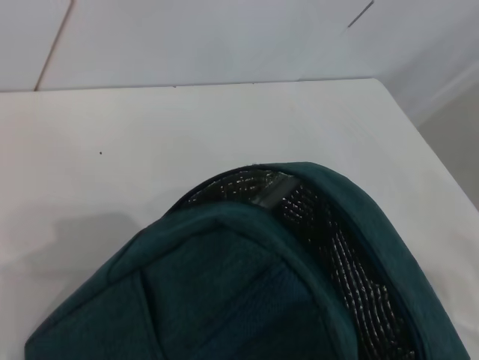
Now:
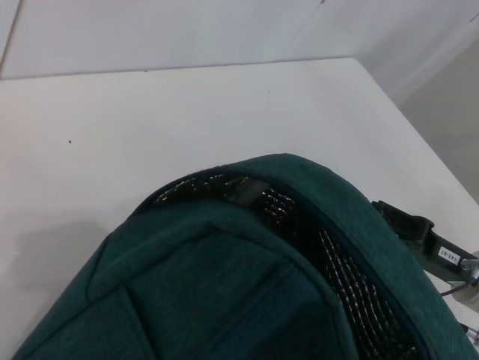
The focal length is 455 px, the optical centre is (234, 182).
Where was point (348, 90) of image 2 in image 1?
[370, 111]
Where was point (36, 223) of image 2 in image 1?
[66, 232]
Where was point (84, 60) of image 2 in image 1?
[119, 75]
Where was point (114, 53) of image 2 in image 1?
[147, 69]
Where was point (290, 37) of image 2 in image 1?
[315, 58]
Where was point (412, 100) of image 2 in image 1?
[431, 120]
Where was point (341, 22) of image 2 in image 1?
[367, 45]
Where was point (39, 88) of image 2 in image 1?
[74, 100]
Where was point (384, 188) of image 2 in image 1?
[401, 211]
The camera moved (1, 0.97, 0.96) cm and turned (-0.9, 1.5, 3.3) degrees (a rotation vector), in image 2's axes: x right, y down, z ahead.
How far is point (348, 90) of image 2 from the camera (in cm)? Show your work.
Match in image 1: (370, 111)
Lens distortion: small
With the camera's turn undone = (370, 111) rotated by (0.9, -1.5, -3.3) degrees = (353, 97)
Parallax in y = 97 - 90 = 7 px, too small to triangulate
Depth ≈ 74.7 cm
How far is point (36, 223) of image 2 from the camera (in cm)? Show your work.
Match in image 1: (66, 232)
Lens distortion: small
With the camera's turn undone = (66, 232) rotated by (0.9, -1.5, -3.3) degrees = (56, 235)
Parallax in x = 56 - 36 = 20 px
Pixels from centre = 56 - 234 = -178 px
Depth = (focal length × move right - pixels from centre × move ahead) / parallax = (455 × 1 - (-178) × 0.96) / 20 = (455 - (-170.88)) / 20 = 625.88 / 20 = 31.3 cm
